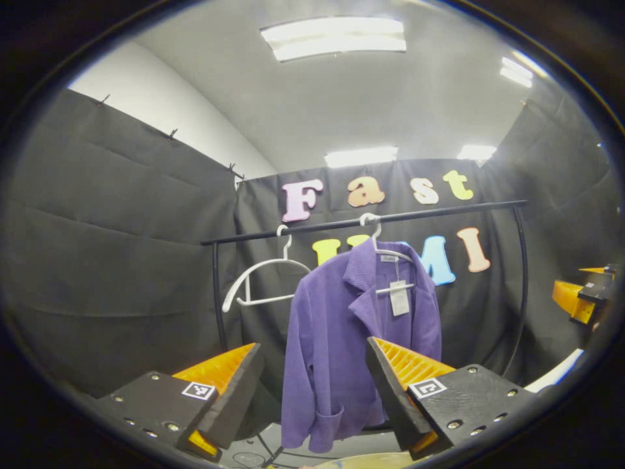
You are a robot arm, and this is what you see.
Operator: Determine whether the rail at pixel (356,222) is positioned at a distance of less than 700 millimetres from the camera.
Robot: yes
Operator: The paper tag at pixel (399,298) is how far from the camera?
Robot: 46.2 centimetres
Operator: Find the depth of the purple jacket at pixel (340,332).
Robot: 35.5 centimetres
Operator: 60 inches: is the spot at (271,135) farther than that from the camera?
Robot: yes
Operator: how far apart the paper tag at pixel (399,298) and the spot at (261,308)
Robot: 78.6 centimetres
